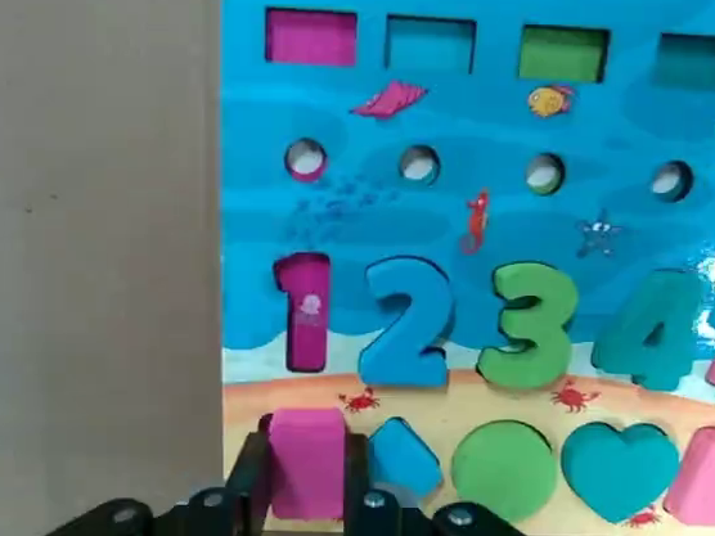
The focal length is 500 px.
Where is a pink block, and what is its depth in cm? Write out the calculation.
Position in the image: (305, 436)
Edges: (306, 411), (309, 520)
Apparent span = √((309 - 306)² + (520 - 411)²) = 109 px
Real span ≈ 3.3 cm
Depth = focal length × real span / apparent span = 500 × 3.3 / 109 = 15.1 cm
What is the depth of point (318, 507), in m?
0.152
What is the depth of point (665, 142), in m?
0.147
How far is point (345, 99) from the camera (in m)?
0.142
